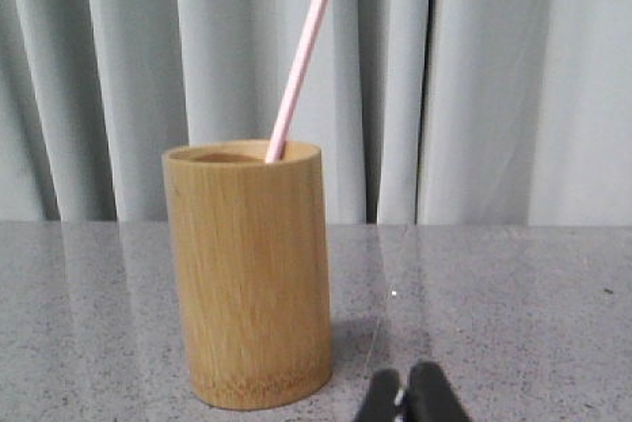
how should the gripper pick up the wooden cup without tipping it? grip it gently around its sides and keep it upright
How far to the left or right of where the gripper is pointing is the yellow-brown bamboo holder at x=250, y=273 (cm)? Digits only. Positive means right. -7.9
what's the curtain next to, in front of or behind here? behind the grey speckled tabletop
Along the tool's pointing axis, how far past the tip is the yellow-brown bamboo holder at x=250, y=273 (cm)? Digits only. 20.1
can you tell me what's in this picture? a bamboo cup with a thin pink stick in it stands on a speckled grey surface in front of a pale curtain, with dark gripper tips at the bottom edge.
